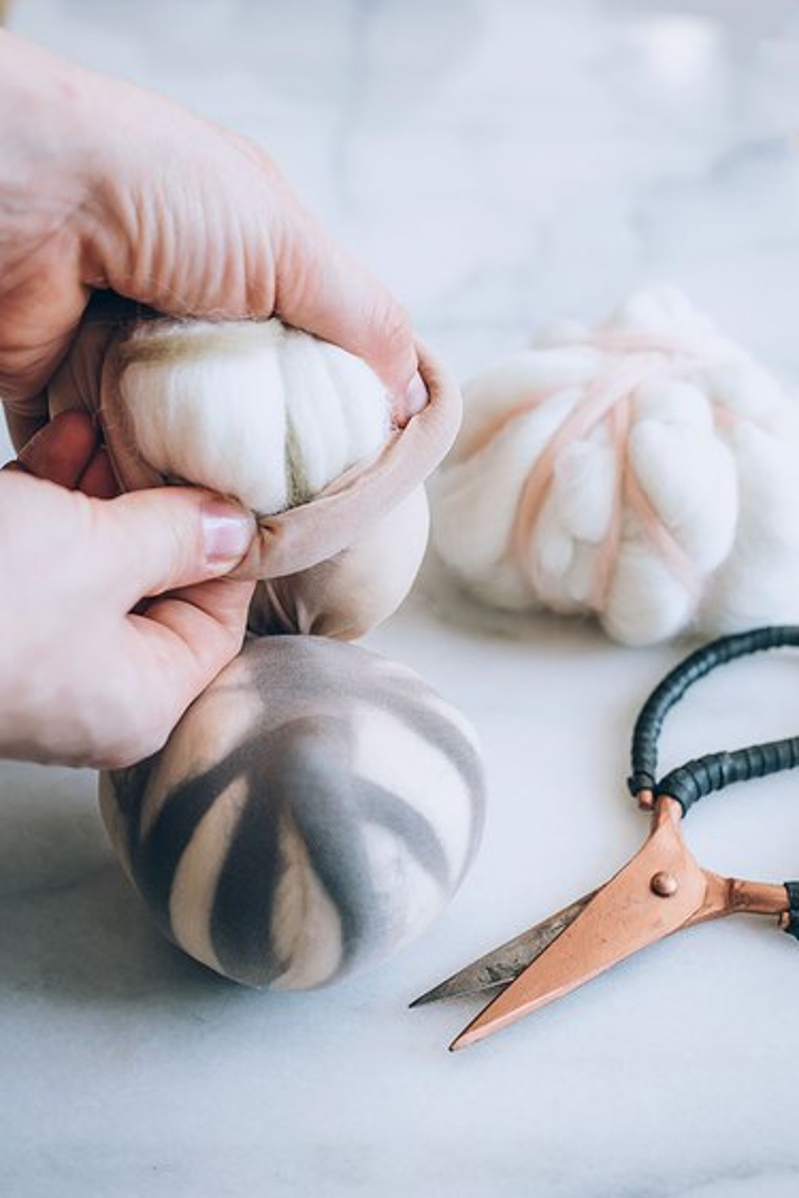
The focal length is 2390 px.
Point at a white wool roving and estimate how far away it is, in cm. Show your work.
Pixel: (248, 408)
Edge pixels: (120, 382), (388, 435)
Size in pixels = √((388 - 120)² + (435 - 382)²) = 273 px
Real size ≈ 5.2 cm
Distance = focal length · real size / size in pixels = 2390 · 5.2 / 273 = 45.5 cm
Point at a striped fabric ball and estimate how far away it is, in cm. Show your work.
Pixel: (301, 813)
Edge pixels: (143, 898), (463, 723)
Size in pixels = √((463 - 143)² + (898 - 723)²) = 365 px
Real size ≈ 6.9 cm
Distance = focal length · real size / size in pixels = 2390 · 6.9 / 365 = 45.2 cm
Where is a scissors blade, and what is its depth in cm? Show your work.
Pixel: (604, 930)
Edge pixels: (452, 1047), (691, 857)
Size in pixels = √((691 - 452)² + (1047 - 857)²) = 305 px
Real size ≈ 6.1 cm
Distance = focal length · real size / size in pixels = 2390 · 6.1 / 305 = 47.8 cm
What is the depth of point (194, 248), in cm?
45.0
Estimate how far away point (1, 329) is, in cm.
47.2
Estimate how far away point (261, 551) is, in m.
0.46
